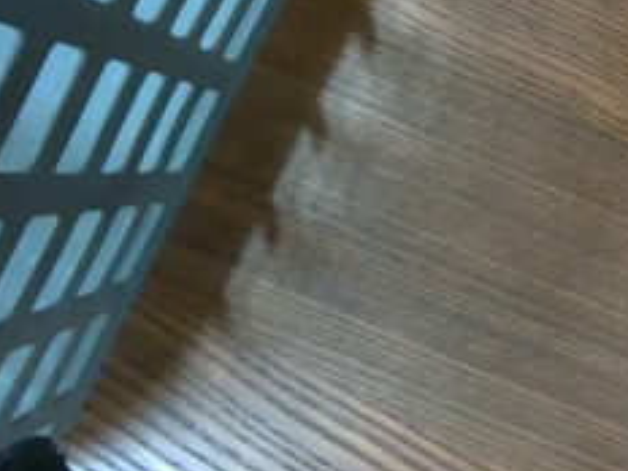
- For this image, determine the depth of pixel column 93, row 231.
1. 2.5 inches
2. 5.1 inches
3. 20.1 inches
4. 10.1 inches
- 4.
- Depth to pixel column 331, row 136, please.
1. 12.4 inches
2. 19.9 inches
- 1.
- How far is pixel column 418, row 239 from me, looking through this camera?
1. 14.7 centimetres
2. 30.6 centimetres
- 2.
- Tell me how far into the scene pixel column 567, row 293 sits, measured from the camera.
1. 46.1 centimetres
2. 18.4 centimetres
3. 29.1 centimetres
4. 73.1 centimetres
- 3.
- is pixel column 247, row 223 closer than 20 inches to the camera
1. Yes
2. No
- 1.
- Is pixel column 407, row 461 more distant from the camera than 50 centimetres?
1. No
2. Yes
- 1.
